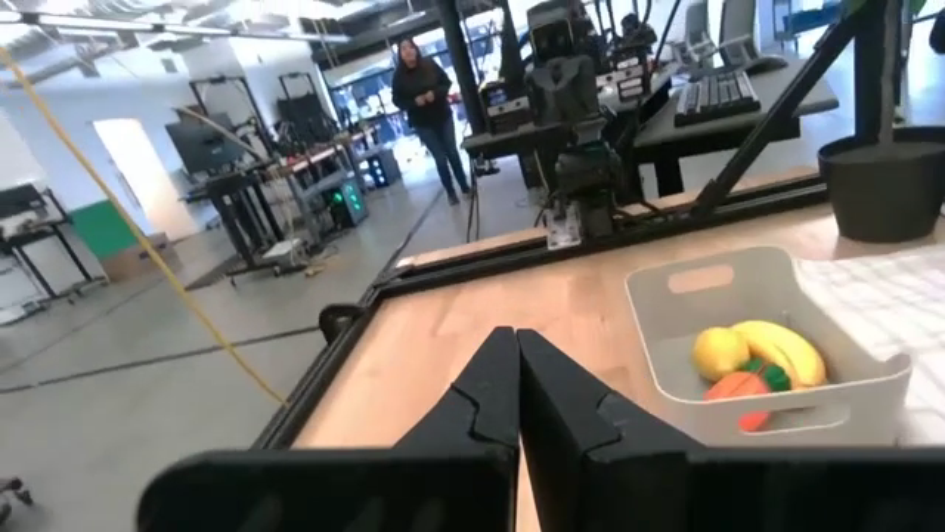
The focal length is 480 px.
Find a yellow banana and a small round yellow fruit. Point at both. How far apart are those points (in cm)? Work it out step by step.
Yellow banana: pixel (778, 346), depth ≈ 37.4 cm
Small round yellow fruit: pixel (719, 349), depth ≈ 38.7 cm
Gap across the image ≈ 4.1 cm
Depth gap = 38.7 - 37.4 = 1.3 cm
Total distance = √(gap across the image² + depth gap²) = √(4.1² + 1.3²) = 4.3 cm
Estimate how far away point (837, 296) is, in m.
0.434
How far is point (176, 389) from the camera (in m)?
3.014
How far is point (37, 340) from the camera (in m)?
5.020
